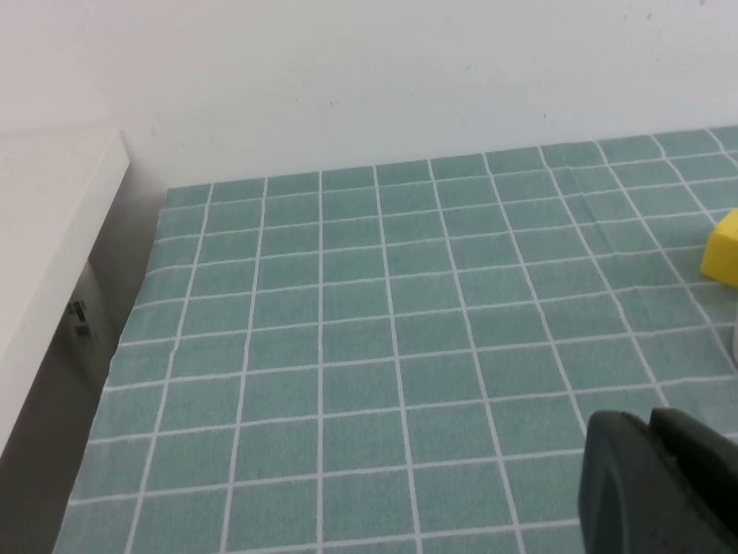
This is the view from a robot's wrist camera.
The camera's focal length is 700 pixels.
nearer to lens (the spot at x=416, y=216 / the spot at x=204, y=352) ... the spot at x=204, y=352
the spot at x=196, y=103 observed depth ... 59.2 centimeters
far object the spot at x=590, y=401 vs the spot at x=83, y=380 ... the spot at x=83, y=380
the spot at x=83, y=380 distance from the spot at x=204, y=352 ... 26.2 centimeters
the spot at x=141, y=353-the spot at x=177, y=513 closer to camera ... the spot at x=177, y=513
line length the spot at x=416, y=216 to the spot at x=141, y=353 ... 23.6 centimeters
